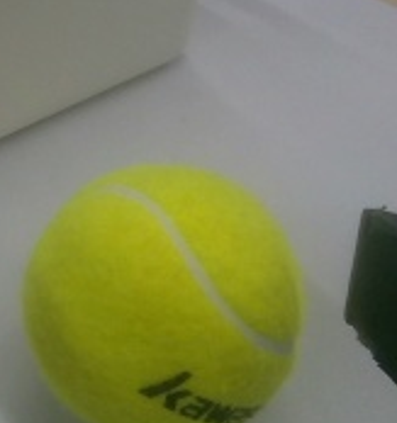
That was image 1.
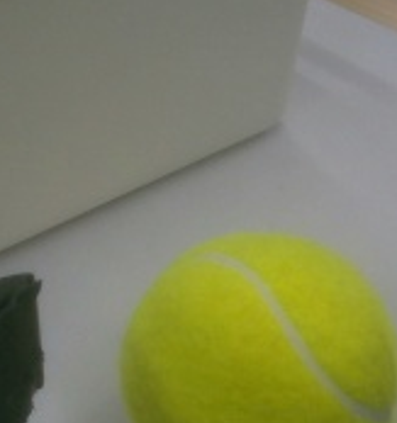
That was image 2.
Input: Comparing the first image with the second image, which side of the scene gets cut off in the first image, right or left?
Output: left
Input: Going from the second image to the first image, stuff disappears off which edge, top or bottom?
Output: top
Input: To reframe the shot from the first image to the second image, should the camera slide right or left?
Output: left
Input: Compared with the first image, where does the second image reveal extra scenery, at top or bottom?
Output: top
